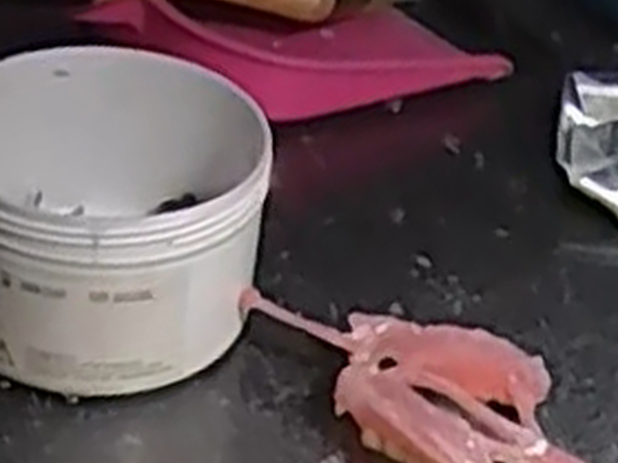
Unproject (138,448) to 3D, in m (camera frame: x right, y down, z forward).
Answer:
(-0.045, 0.057, 0.369)

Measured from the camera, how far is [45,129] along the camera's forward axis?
0.408 metres

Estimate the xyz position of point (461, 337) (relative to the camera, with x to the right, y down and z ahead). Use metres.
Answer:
(0.043, 0.030, 0.394)

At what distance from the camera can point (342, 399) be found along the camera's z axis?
37.2cm

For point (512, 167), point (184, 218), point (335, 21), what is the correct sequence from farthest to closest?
point (335, 21)
point (512, 167)
point (184, 218)

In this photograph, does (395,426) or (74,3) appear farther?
(74,3)

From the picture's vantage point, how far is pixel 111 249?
13.54 inches

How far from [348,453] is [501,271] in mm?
104

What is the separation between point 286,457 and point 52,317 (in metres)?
0.071

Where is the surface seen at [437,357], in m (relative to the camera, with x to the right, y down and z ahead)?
(0.035, 0.035, 0.388)

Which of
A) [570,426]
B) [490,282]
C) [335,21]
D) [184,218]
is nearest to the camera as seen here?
[184,218]

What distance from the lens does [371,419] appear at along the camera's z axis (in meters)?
0.355

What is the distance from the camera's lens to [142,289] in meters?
0.356

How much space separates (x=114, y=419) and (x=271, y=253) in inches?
3.25

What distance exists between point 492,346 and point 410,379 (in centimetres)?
2.6

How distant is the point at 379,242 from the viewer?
456mm

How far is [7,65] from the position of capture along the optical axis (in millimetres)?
405

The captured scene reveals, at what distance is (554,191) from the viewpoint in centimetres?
49.5

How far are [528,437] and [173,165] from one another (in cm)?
13.6

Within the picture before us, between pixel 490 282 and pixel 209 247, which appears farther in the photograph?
pixel 490 282

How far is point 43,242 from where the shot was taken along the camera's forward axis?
34.5cm

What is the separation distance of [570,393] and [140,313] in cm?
12.8

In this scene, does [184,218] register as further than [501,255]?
No
